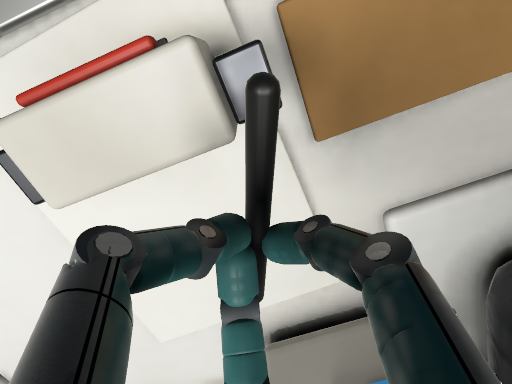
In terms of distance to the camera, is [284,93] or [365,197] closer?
[284,93]

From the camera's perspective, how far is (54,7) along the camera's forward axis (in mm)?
224

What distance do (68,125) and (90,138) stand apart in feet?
0.038

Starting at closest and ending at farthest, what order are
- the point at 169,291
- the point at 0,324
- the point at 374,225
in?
the point at 374,225 < the point at 169,291 < the point at 0,324

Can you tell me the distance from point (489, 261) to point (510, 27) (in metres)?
0.248

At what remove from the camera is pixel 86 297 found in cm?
6.0

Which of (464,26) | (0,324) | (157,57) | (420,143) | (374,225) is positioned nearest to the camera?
(157,57)

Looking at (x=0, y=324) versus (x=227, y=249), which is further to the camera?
(x=0, y=324)

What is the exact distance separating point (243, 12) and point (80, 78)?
14.9 cm

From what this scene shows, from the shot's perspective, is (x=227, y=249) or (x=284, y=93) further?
(x=284, y=93)

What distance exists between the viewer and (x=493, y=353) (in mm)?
336

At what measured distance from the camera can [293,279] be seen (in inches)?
13.67

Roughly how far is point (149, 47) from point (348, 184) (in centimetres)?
23.1

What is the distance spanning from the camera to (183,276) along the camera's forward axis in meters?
0.093

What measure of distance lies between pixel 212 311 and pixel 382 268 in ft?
1.097

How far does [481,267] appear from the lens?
1.108 feet

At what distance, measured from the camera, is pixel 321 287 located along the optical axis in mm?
354

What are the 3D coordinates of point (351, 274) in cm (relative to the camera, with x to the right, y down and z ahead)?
(2.9, 2.5, 8.6)

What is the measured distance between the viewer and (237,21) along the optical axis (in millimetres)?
235

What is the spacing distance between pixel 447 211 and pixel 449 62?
14.9 cm

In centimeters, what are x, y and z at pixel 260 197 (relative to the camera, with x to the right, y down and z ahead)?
(0.2, 0.2, 11.0)

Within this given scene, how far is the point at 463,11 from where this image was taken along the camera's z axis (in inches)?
8.94

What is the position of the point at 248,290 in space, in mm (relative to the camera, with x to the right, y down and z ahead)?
(-3, 41, 119)
